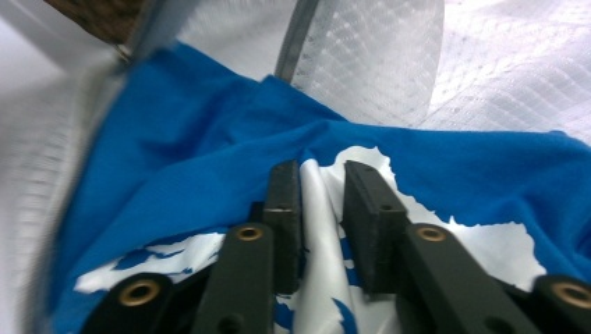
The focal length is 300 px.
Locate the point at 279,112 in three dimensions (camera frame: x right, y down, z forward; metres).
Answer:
(-0.008, -0.027, 0.151)

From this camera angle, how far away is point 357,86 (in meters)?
0.168

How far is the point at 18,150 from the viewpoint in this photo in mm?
159

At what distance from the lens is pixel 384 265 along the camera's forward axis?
0.232 feet

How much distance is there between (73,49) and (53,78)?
1.09 inches

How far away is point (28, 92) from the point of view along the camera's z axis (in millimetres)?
179

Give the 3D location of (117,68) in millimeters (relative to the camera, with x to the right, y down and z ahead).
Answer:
(-112, -62, 190)

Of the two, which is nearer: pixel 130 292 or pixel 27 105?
pixel 130 292

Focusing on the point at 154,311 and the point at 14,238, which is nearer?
the point at 154,311

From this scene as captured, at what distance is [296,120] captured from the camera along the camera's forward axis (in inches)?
5.83

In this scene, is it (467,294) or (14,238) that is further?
(14,238)

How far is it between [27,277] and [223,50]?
0.538ft

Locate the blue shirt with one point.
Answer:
(211, 155)

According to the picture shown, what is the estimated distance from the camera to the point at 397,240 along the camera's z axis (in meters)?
0.069

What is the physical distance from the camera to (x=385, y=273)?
0.071m

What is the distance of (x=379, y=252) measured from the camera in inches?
2.75

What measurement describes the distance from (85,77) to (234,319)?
200mm
